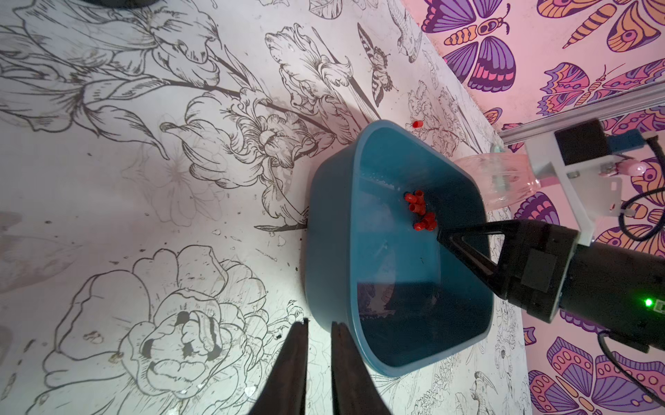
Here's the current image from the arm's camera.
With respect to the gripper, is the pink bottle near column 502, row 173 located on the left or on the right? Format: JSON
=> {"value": "right"}
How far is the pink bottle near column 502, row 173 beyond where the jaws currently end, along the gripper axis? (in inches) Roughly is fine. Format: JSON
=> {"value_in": 10}
